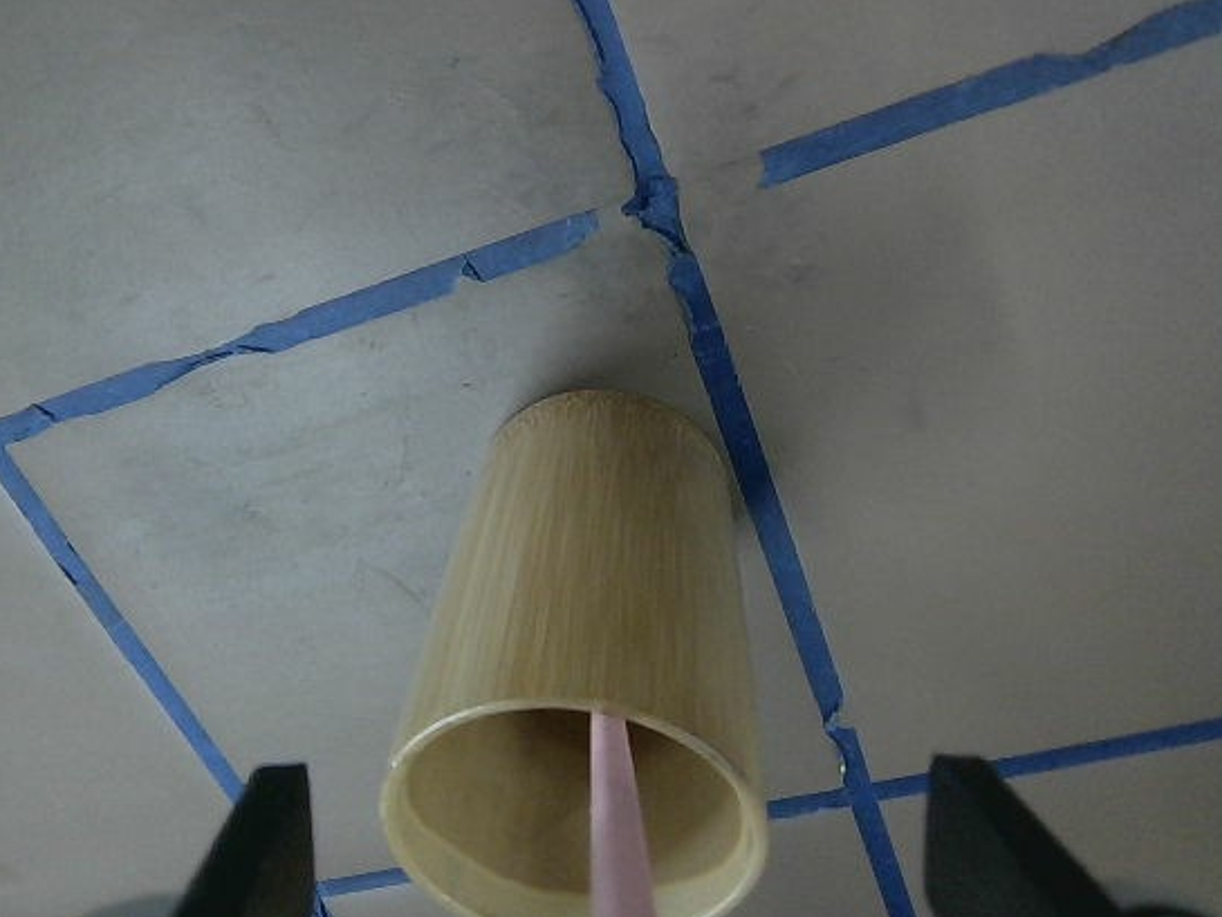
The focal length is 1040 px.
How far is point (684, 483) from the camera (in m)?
0.288
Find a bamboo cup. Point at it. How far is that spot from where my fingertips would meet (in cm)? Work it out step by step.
Where the fingertips would meet: at (614, 793), depth ≈ 16.0 cm
Bamboo cup: at (593, 588), depth ≈ 23.4 cm
Forward = object depth - fingertip depth = 23.4 - 16.0 = 7.4 cm
Right of the fingertips ≈ 0.0 cm
Down from the fingertips ≈ -1.8 cm
Straight-line distance = sqrt(forward^2 + right^2 + down^2) = sqrt(7.4^2 + 0.0^2 + (-1.8)^2) = 7.6 cm
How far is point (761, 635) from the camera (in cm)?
35.5
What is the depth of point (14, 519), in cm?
36.5
